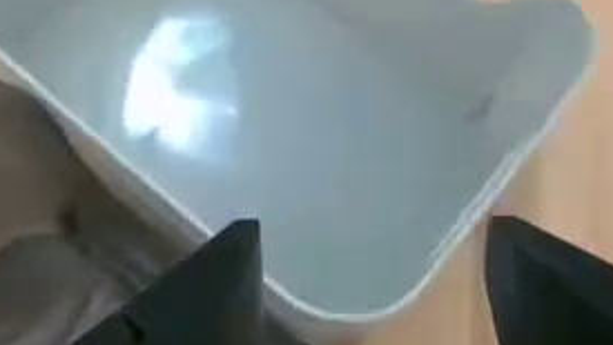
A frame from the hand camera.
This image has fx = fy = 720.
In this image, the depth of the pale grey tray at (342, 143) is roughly 28.7 centimeters.
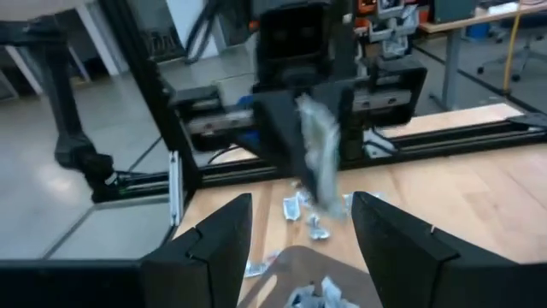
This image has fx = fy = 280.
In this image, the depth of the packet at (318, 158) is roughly 16.9 centimeters.
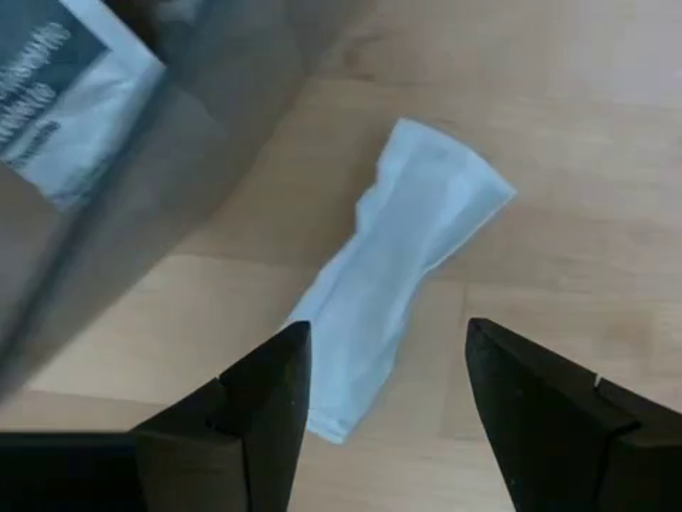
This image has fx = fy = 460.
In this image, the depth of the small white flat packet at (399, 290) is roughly 12.1 centimeters.
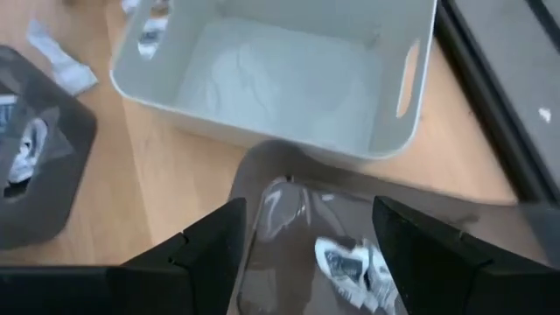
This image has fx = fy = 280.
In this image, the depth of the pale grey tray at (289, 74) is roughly 26.4 centimeters.
